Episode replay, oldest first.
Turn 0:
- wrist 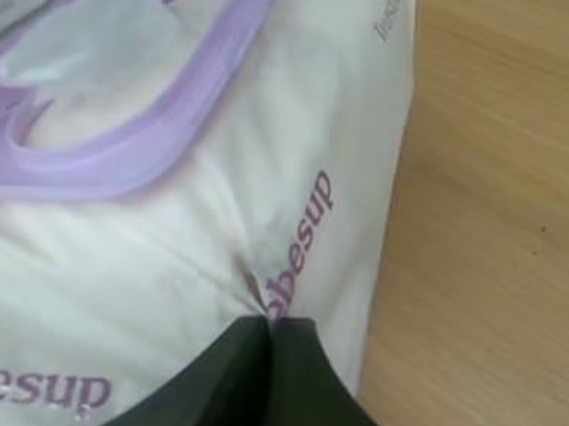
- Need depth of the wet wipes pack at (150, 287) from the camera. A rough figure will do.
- About 5 in
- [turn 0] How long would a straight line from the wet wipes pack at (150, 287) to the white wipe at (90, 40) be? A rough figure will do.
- About 3 in
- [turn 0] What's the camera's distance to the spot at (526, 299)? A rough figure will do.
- About 7 in
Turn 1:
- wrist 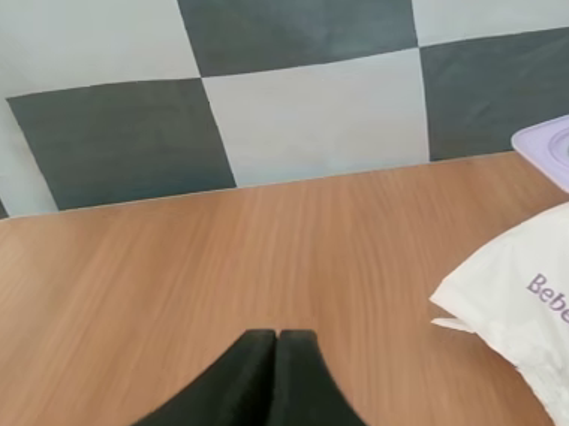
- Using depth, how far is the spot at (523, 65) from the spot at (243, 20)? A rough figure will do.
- About 8 in
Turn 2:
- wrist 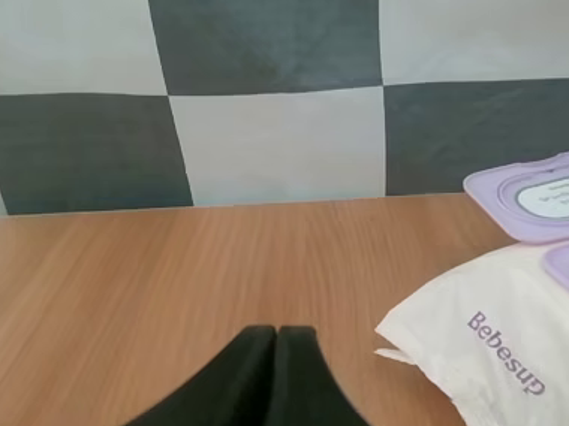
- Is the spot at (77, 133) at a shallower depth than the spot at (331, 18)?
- No
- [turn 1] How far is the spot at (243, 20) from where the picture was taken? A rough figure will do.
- About 15 in
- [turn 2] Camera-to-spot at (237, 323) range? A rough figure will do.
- About 14 in
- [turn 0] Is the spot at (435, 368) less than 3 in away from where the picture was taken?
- No
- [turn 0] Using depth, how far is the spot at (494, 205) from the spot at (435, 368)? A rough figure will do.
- About 3 in
